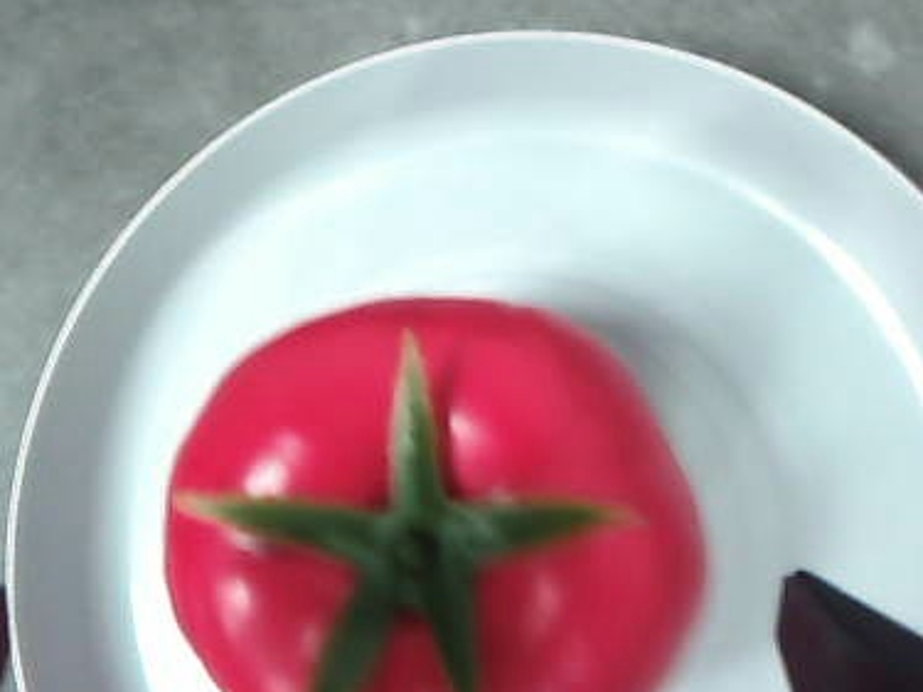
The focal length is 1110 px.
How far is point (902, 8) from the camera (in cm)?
20.7
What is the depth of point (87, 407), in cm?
22.4
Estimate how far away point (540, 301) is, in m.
0.212
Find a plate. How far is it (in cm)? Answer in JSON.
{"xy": [852, 395], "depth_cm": 19.5}
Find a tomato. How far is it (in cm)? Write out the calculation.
Pixel: (436, 538)
Endpoints: (168, 546), (700, 546)
Apparent size = 700 - 168 = 532 px
Real size ≈ 7.5 cm
Distance = focal length * real size / apparent size = 1110 * 7.5 / 532 = 15.6 cm
